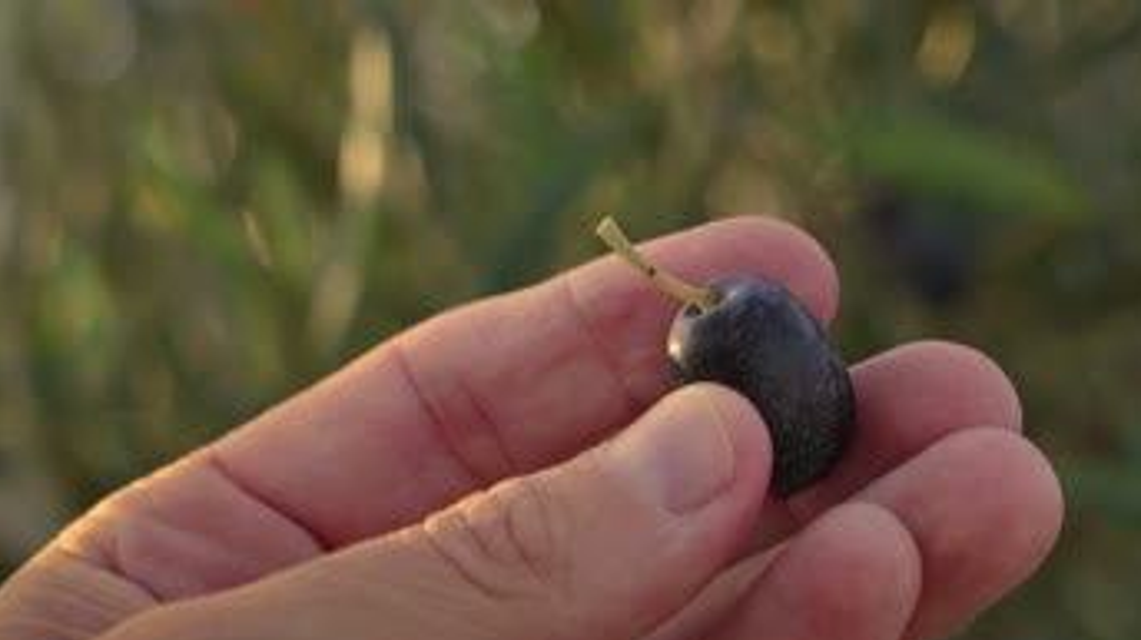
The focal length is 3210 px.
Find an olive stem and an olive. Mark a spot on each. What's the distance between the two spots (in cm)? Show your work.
Olive stem: pixel (651, 270), depth ≈ 28.9 cm
Olive: pixel (761, 363), depth ≈ 29.0 cm
Offset across the image ≈ 1.3 cm
Depth offset = 29.0 - 28.9 = 0.1 cm
Distance = sqrt(offset across the image^2 + depth offset^2) = sqrt(1.3^2 + 0.1^2) = 1.3 cm
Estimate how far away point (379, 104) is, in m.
0.37
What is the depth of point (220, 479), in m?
0.32
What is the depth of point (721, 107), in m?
0.41
